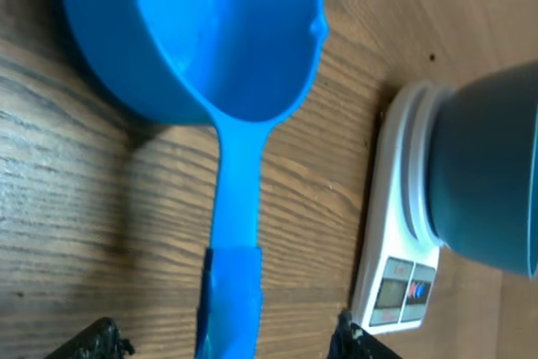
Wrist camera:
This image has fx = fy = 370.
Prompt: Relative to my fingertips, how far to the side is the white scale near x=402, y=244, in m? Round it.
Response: right: 0.14 m

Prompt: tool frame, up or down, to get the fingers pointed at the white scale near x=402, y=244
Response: down

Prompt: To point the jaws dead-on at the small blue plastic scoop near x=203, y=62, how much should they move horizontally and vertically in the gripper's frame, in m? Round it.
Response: left: 0.01 m / up: 0.06 m

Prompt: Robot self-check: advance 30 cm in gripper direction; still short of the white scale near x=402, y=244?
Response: no

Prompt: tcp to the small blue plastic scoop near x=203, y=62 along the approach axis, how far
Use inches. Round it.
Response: 4 in

